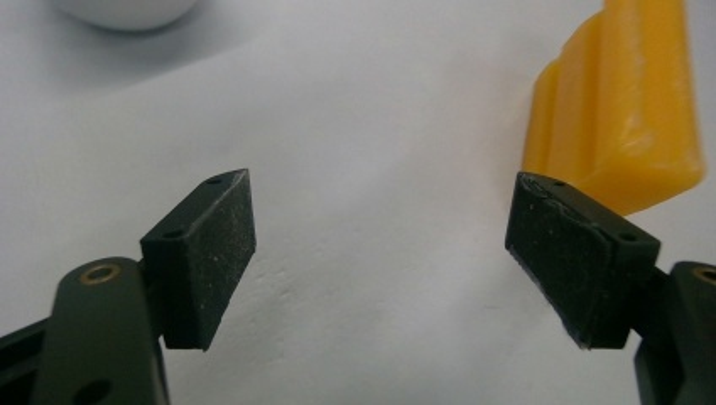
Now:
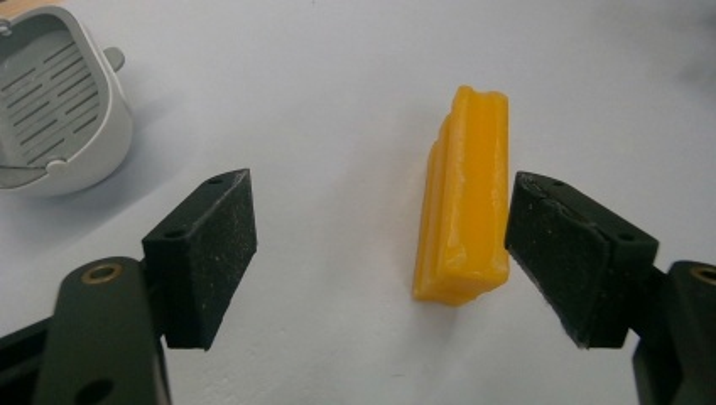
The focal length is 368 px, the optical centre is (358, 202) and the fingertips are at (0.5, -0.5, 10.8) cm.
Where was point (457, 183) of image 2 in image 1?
[631, 65]
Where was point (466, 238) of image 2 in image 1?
[650, 121]
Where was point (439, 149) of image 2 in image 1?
[573, 55]
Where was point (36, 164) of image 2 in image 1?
out of view
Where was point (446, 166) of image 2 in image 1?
[599, 58]
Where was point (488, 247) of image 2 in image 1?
[676, 137]
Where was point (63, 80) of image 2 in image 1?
out of view
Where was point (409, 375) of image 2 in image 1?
[505, 308]
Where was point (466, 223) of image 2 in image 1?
[648, 107]
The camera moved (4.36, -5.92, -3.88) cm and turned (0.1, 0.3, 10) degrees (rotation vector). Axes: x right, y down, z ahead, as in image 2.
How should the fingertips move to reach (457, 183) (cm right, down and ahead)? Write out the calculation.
In image 1: (631, 65)
Lens distortion: small
Without the rotation = (631, 65) rotated by (-0.1, -0.3, -10) degrees = (600, 21)
Shift in y = 21 - 183 = -162 px
Pixels from centre = 21 - 202 = -181 px
Depth = (focal length * move down - pixels from centre * move ahead) / shift = (368 * (-5.92) - (-181) * (-3.88)) / (-162) = (-2178.56 - 702.28) / (-162) = -2880.84 / (-162) = 17.8 cm
Right of the camera = (x - centre x) * depth / focal length = (457 - 358) * 17.8 / 368 = 4.8 cm
Down from the camera = (y - centre y) * depth / focal length = (183 - 202) * 17.8 / 368 = -0.9 cm
Offset = (right, down, depth) - fingertips = (4.8, -0.9, 17.8) - (0.5, -0.5, 10.8) = (4.3, -0.4, 7.0) cm
Would closing now pinch that exact spot? no
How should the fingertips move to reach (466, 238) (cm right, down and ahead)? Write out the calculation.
In image 1: (650, 121)
Lens distortion: small
Without the rotation = (650, 121) rotated by (-0.1, -0.3, -10) degrees = (628, 73)
Shift in y = 73 - 238 = -165 px
Pixels from centre = 73 - 202 = -129 px
Depth = (focal length * move down - pixels from centre * move ahead) / shift = (368 * (-5.92) - (-129) * (-3.88)) / (-165) = (-2178.56 - 500.52) / (-165) = -2679.08 / (-165) = 16.2 cm
Right of the camera = (x - centre x) * depth / focal length = (466 - 358) * 16.2 / 368 = 4.8 cm
Down from the camera = (y - centre y) * depth / focal length = (238 - 202) * 16.2 / 368 = 1.6 cm
Offset = (right, down, depth) - fingertips = (4.8, 1.6, 16.2) - (0.5, -0.5, 10.8) = (4.3, 2.1, 5.4) cm
Would closing now pinch that exact spot? no
